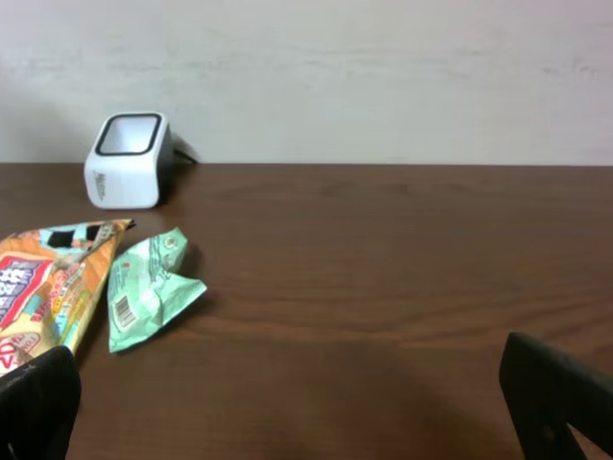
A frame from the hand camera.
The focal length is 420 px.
Right or left: which way to slide the gripper toward the barcode?
The barcode? left.

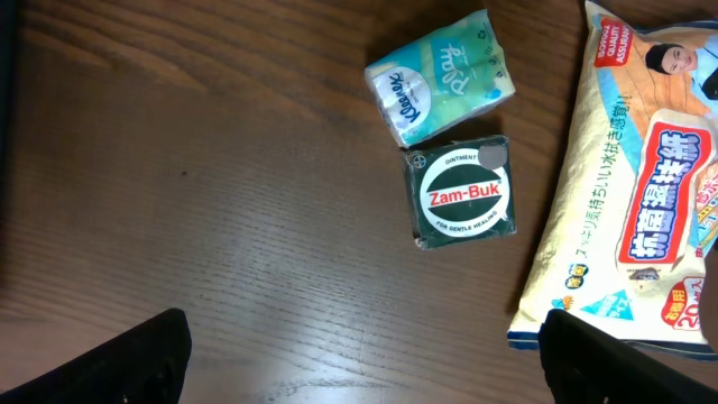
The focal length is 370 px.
Right or left: which way to slide the gripper toward the green packet @ (440, 80)?
The green packet @ (440, 80)? right.

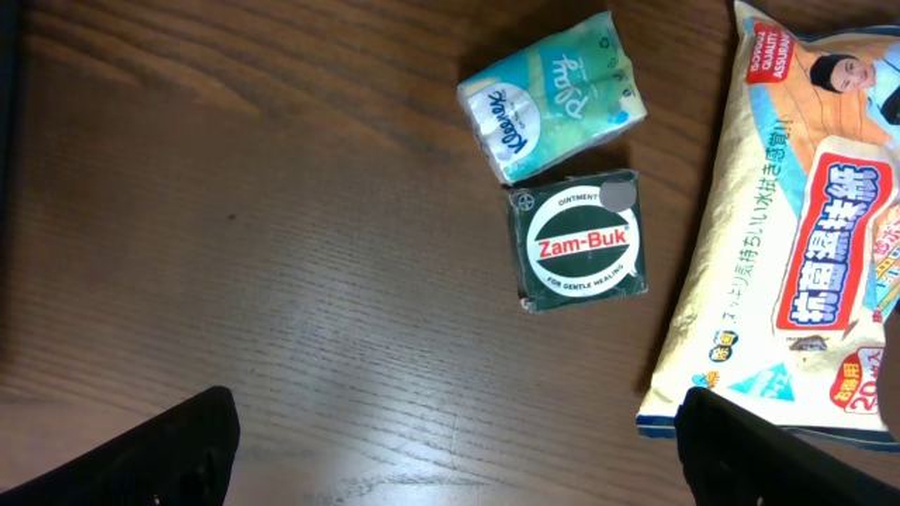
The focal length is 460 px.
Right or left: which way to slide the gripper toward the green packet @ (551, 100)?
The green packet @ (551, 100)? right.

